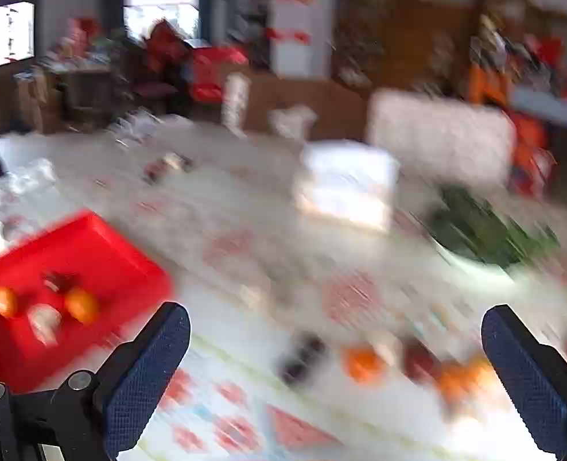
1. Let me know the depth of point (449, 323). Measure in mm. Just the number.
349
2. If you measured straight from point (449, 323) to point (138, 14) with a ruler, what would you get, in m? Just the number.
6.747
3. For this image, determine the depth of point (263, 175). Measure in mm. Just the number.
680
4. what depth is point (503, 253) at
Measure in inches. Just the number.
15.1
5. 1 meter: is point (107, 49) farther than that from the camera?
yep
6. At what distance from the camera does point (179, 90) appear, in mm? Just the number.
3409
